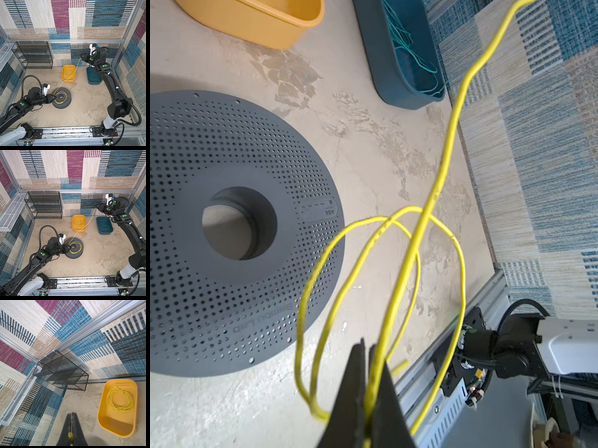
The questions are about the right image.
How far is the spot at (421, 433) from where the picture was taken? (in cm) Round it. Answer in JSON.
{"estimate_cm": 39}
What's the length of the vector from the spot at (294, 170) to the spot at (421, 433)? (in cm) Round it. Answer in JSON.
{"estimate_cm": 40}
Quick one: the spot at (491, 340) nearer the lens than the spot at (582, 18)? Answer in JSON.
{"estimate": true}
Checking: how far is the spot at (232, 374) from my camera right now? (in cm) Round it. Answer in JSON.
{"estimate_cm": 23}
